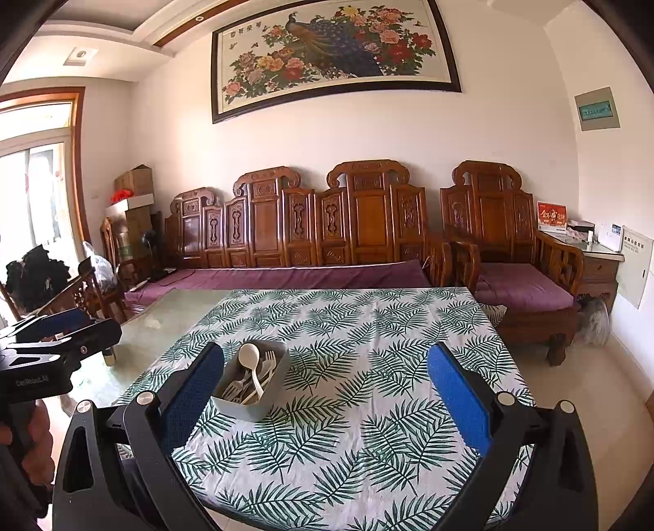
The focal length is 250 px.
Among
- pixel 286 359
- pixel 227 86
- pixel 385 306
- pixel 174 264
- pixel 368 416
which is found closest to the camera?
pixel 368 416

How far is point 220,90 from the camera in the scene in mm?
1449

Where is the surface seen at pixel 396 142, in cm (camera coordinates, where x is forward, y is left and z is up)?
(139.0, -45.0, 84.4)

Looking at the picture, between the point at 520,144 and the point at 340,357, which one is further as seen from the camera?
the point at 520,144

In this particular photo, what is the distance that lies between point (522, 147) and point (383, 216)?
1161 mm

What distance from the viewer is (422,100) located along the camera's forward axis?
1.244 metres

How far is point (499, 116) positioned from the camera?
1128mm

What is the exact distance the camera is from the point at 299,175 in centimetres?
157.3

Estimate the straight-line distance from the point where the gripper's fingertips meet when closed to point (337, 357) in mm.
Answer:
494

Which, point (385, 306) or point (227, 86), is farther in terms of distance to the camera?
point (227, 86)

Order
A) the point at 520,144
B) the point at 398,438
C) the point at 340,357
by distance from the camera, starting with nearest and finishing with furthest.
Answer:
the point at 398,438, the point at 340,357, the point at 520,144

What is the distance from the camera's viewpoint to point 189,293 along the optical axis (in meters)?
1.068

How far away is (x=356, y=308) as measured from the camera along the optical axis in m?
0.816

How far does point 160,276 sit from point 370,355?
1.828 m

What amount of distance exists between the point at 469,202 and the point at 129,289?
2.464 metres

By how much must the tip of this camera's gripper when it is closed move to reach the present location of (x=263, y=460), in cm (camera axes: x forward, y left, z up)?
(20.6, 10.7, -27.7)

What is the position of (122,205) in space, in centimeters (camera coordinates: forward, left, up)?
(154.0, 170.8, 59.3)

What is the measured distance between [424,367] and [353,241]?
3.672 feet

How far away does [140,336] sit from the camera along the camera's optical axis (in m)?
0.723

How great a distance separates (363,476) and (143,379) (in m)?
0.598

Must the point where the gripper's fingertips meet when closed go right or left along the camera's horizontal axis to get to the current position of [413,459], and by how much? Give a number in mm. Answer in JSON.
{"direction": "right", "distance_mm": 141}

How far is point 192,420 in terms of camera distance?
7.8 centimetres

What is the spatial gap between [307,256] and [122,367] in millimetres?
1266

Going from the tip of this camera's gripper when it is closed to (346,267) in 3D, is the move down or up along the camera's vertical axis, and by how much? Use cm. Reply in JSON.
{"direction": "up", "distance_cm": 8.7}

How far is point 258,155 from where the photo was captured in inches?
63.39

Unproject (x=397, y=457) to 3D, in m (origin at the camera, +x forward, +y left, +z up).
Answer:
(0.320, -0.118, -0.295)
